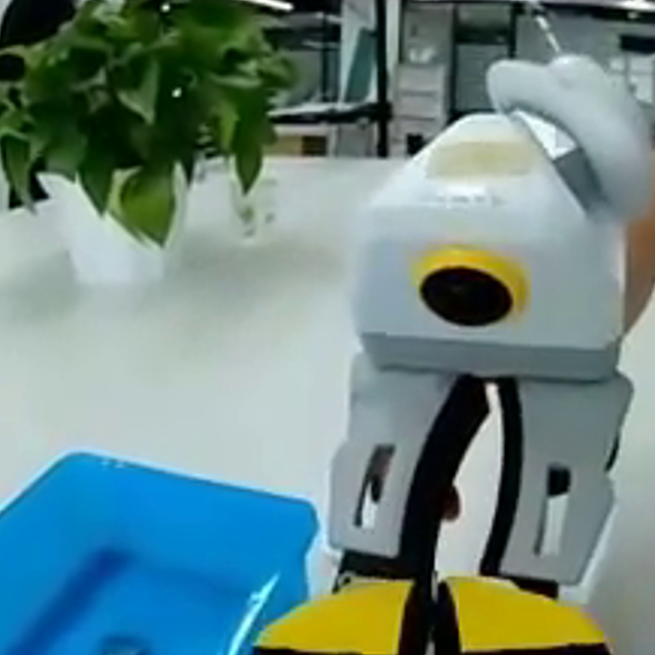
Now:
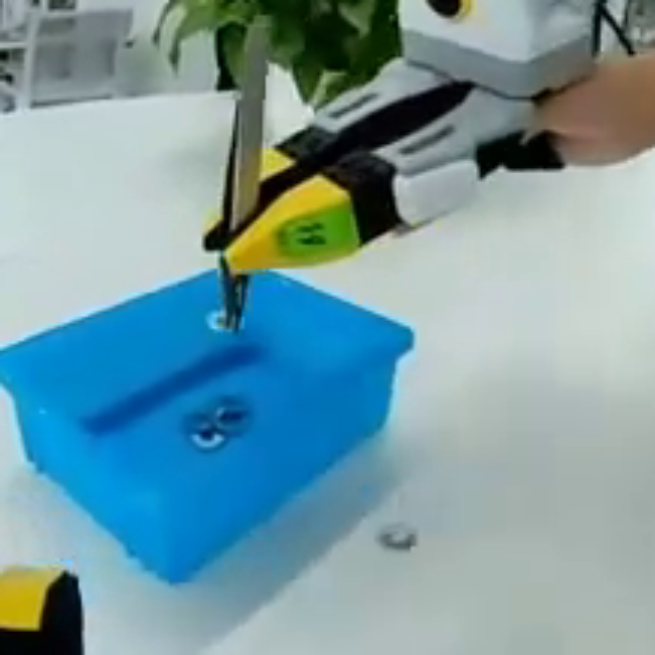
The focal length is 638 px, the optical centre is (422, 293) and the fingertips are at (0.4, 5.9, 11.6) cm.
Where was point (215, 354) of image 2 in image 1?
[76, 576]
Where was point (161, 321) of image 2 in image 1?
[6, 558]
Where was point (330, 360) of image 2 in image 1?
[222, 558]
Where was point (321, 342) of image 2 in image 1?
[201, 535]
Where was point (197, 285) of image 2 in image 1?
[35, 494]
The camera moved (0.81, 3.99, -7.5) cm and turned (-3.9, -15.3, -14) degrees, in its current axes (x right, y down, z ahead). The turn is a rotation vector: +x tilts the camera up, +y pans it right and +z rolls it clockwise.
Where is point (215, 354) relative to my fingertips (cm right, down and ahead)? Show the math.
Match in image 1: (76, 576)
Lens distortion: too large to triangulate
Estimated depth ≈ 34.9 cm
Right of the camera ≈ -11.8 cm
Down from the camera ≈ 3.5 cm
From the fingertips = (right, down, depth) - fingertips = (-11.8, 3.5, 34.9) - (0.4, 5.9, 11.6) = (-12.2, -2.4, 23.3) cm
Would the fingertips close on that exact spot? no
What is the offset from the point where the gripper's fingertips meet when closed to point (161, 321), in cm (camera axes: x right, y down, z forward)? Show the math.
Match in image 1: (6, 558)
Lens distortion: too large to triangulate
Estimated depth ≈ 31.1 cm
Right of the camera ≈ -13.6 cm
Down from the camera ≈ 1.4 cm
From the fingertips = (right, down, depth) - fingertips = (-13.6, 1.4, 31.1) - (0.4, 5.9, 11.6) = (-14.0, -4.5, 19.5) cm
Would the fingertips close on that exact spot? no
